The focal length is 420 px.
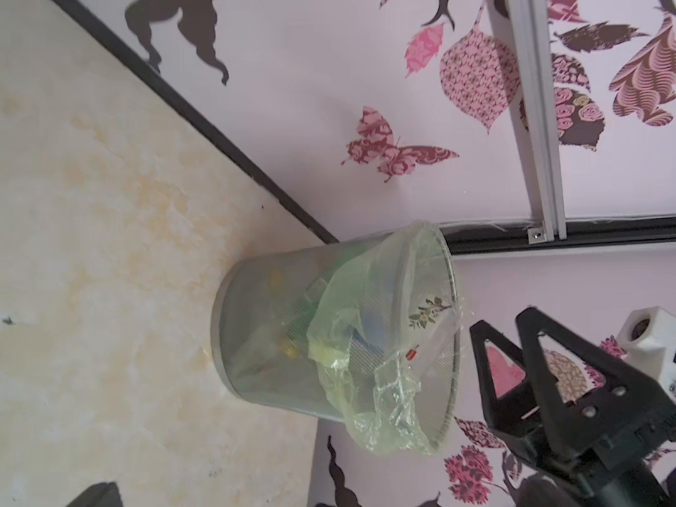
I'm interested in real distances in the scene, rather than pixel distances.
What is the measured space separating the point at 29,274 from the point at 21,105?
148mm

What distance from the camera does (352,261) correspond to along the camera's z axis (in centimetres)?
47.2

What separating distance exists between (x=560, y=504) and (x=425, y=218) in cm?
79.5

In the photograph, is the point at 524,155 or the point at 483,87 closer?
the point at 483,87

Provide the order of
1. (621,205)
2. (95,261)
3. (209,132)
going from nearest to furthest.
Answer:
1. (95,261)
2. (209,132)
3. (621,205)

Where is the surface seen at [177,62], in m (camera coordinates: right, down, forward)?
(-0.207, -0.229, 0.536)

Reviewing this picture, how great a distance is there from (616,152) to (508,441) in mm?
454

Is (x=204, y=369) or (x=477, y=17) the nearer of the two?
(x=477, y=17)

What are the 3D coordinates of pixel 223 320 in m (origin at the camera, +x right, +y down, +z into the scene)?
(-0.157, 0.085, 0.562)

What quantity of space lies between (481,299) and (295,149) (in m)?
0.44

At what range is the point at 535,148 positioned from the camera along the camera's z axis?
1.813ft

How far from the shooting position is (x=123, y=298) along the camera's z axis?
1.507 feet

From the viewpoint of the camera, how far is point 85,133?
435 mm

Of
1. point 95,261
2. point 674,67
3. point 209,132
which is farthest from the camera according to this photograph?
point 209,132

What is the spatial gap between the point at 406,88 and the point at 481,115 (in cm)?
11.0

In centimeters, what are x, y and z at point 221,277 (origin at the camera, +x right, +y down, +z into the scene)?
(-16.9, 3.2, 59.6)

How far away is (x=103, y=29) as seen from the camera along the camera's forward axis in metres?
0.48

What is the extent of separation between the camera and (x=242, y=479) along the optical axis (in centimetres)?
60.7

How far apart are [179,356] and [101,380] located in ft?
0.34

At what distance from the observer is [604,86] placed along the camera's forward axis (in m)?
0.51

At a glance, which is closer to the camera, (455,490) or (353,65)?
(353,65)

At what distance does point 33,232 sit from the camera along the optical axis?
38.2cm

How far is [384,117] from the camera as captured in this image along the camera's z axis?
61.5 centimetres
